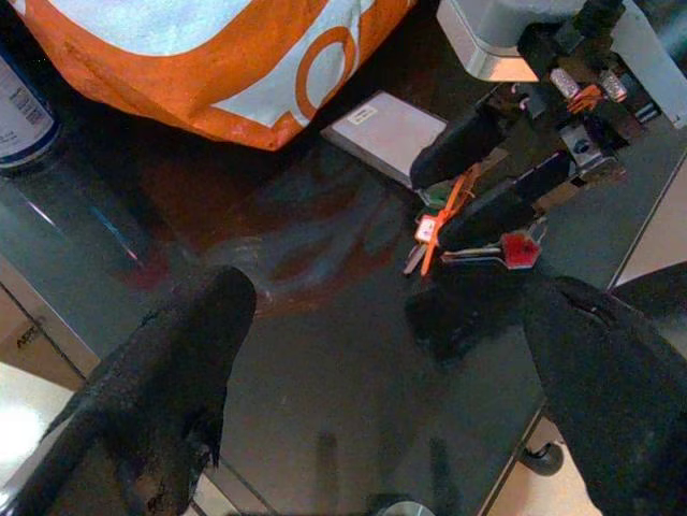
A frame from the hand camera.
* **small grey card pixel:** x=385, y=135
